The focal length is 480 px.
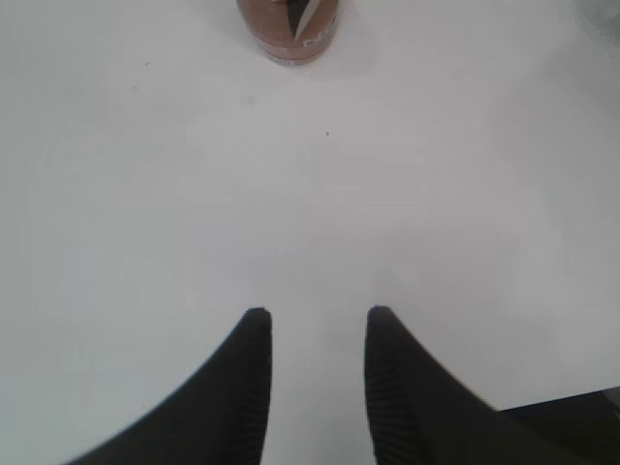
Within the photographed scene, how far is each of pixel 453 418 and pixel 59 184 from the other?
35.1 cm

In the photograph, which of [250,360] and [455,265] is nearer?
[250,360]

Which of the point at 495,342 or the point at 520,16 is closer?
the point at 520,16

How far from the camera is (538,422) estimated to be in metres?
0.367

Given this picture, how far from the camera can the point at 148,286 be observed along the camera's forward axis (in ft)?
1.180

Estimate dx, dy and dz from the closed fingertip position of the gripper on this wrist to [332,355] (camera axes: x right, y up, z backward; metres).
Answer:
(0.014, -0.074, -0.243)

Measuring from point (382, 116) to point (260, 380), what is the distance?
269 mm

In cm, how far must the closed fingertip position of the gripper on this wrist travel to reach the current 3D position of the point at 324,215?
23.1

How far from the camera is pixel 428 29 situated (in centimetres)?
33.2

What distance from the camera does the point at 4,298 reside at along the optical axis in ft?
1.192

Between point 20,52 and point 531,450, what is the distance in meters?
0.392

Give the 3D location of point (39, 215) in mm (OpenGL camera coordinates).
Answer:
(-201, 1, -355)

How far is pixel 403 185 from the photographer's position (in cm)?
34.5

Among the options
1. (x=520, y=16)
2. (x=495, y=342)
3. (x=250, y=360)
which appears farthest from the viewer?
(x=495, y=342)

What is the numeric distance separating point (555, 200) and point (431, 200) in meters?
0.087

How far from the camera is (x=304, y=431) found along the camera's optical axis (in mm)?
373

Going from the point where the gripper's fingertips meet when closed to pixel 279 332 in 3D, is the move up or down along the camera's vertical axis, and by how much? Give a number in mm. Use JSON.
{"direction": "down", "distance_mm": 57}

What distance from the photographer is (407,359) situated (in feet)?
0.297

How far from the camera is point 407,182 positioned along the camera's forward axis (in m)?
0.345

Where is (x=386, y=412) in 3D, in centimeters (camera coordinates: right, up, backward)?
(1.5, -3.9, -9.5)

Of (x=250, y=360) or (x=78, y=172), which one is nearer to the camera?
(x=250, y=360)

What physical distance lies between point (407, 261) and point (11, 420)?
1.093 ft

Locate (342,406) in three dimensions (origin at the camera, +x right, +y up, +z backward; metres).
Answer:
(0.024, -0.146, -0.369)

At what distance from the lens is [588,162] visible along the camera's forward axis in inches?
13.36

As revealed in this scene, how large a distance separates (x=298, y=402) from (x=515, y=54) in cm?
29.9

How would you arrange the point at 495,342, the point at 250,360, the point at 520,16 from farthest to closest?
the point at 495,342
the point at 520,16
the point at 250,360

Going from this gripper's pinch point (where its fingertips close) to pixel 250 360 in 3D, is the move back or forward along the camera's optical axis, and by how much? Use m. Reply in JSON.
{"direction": "back", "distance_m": 0.030}
